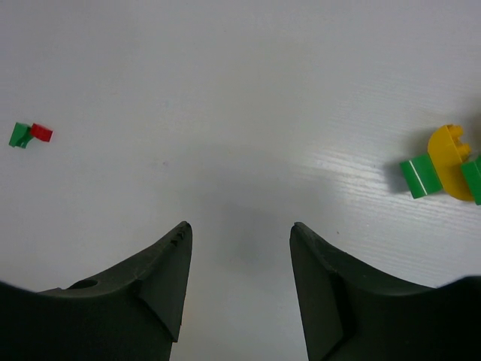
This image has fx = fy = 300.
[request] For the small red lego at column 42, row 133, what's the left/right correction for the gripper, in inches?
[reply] Left 9.9 inches.
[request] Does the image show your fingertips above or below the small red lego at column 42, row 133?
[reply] Below.
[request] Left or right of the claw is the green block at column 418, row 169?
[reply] Right.
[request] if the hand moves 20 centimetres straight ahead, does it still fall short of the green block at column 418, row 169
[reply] No.
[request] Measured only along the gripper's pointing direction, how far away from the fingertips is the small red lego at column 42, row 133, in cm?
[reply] Approximately 21.3 centimetres.
